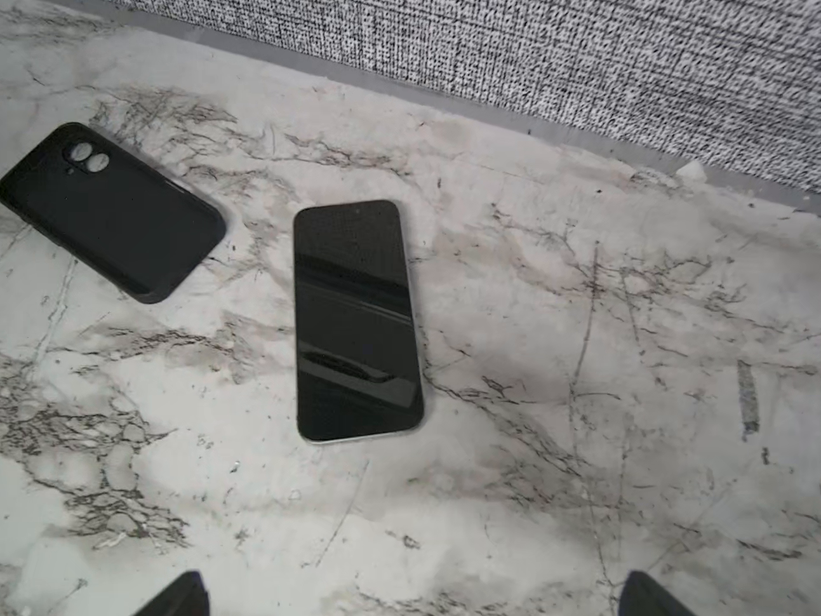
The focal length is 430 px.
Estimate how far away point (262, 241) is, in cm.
28.3
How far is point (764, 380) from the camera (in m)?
0.25
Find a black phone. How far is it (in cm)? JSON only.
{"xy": [84, 190], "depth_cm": 29.4}
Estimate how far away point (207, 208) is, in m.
0.28
